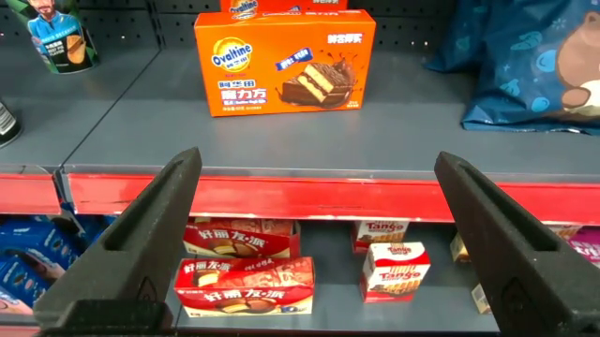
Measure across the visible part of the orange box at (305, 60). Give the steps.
Physical size ≈ 18.2 cm
Edges: (200, 65), (370, 57)
Apparent size = √((370 − 200)² + (65 − 57)²) = 170 px
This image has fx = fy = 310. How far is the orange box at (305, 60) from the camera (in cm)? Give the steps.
Depth = focal length × physical size / apparent size = 310 × 18.2 / 170 = 33.2 cm
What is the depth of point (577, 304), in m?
0.063
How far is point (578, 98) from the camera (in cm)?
29.9
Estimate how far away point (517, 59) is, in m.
0.311
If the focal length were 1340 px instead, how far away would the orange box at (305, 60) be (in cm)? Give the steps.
Depth = focal length × physical size / apparent size = 1340 × 18.2 / 170 = 143.5 cm
